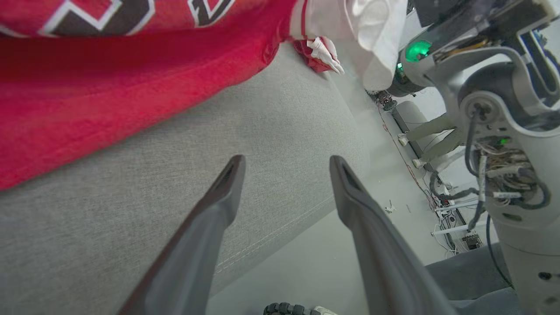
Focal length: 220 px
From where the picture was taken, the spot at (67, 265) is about 10.2 cm away.
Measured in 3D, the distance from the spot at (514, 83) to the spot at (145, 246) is 25.2 cm.
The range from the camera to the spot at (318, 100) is 41.7 cm.
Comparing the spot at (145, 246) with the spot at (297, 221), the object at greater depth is the spot at (297, 221).
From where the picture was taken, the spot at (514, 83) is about 12.5 cm away.
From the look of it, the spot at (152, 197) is 14.1 cm from the camera.
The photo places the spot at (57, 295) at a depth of 9.7 cm.
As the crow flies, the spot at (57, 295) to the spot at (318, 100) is 40.7 cm.
